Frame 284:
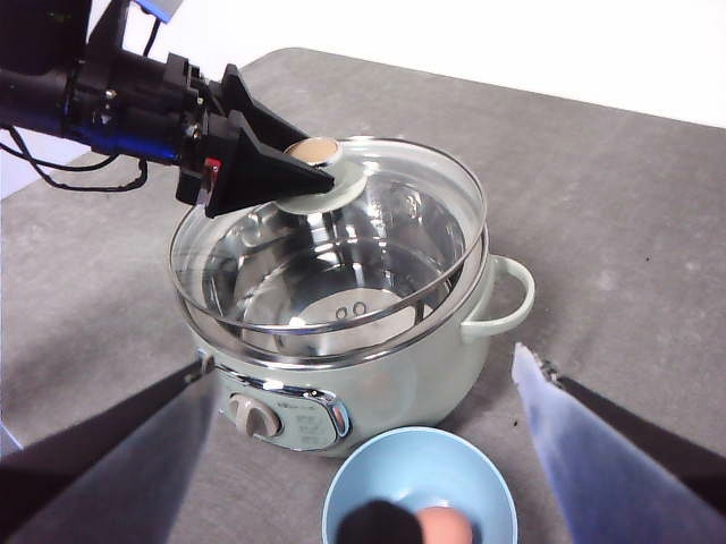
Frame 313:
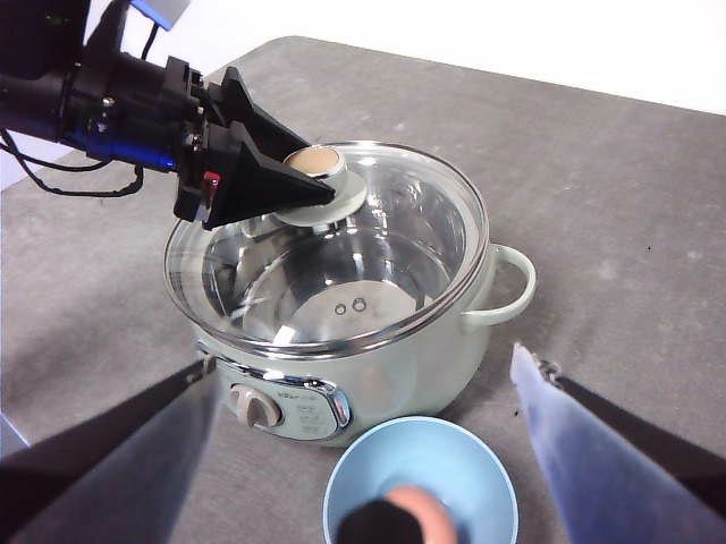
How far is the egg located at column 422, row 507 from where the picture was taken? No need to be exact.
About 33 cm

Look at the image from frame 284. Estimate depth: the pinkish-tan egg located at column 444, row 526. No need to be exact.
About 35 cm

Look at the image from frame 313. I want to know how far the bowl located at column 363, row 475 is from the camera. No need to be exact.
About 36 cm

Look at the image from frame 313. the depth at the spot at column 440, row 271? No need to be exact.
About 45 cm

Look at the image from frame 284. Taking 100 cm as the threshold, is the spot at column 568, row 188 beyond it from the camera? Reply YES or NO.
NO

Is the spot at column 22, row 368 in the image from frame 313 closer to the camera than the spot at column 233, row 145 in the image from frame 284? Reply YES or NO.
NO

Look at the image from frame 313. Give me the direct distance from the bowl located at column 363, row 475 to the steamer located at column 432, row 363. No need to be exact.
About 10 cm

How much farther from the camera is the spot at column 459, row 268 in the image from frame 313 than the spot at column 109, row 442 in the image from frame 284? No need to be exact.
27 cm

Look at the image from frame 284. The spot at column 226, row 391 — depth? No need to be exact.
About 35 cm

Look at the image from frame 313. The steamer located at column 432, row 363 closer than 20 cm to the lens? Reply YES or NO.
NO

